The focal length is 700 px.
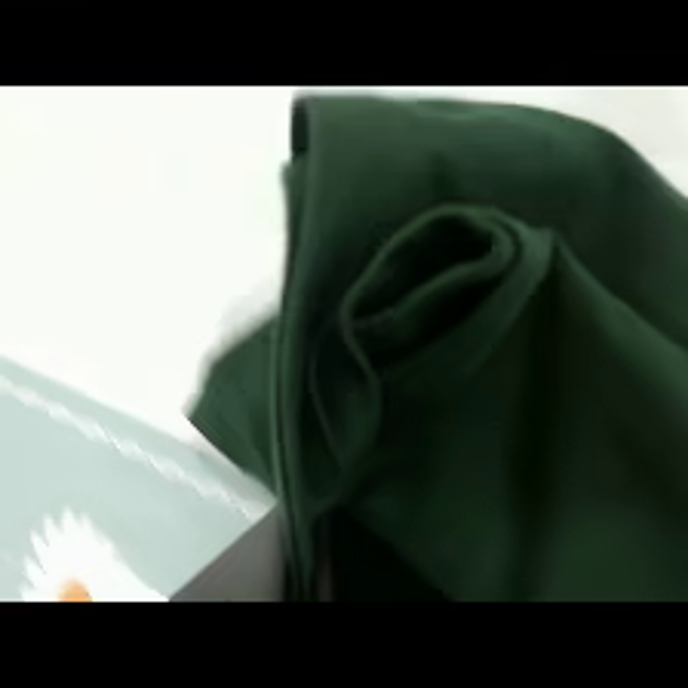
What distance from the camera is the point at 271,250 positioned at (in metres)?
0.33

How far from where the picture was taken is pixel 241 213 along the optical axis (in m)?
0.34

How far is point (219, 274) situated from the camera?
1.155ft

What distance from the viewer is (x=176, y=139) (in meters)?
0.36

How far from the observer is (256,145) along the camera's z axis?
13.18 inches

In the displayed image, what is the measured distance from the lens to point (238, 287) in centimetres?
34.6

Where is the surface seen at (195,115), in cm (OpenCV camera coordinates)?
(-5.3, -13.6, 35.7)

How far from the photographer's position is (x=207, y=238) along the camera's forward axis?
35.5 cm

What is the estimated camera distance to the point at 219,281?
35.2 cm

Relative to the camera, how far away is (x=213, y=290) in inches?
13.96
